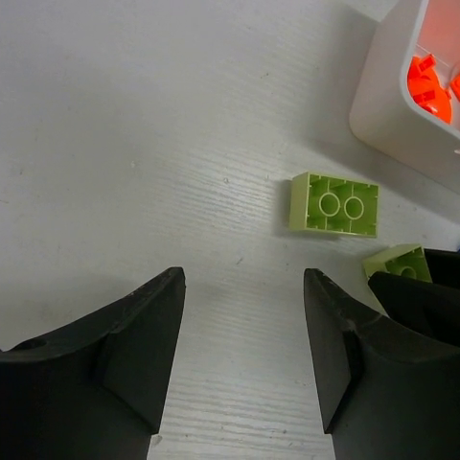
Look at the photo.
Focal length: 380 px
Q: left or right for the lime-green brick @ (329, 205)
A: Right
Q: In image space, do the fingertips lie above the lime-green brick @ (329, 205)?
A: No
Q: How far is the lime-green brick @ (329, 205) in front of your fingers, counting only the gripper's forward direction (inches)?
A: 2.5 in
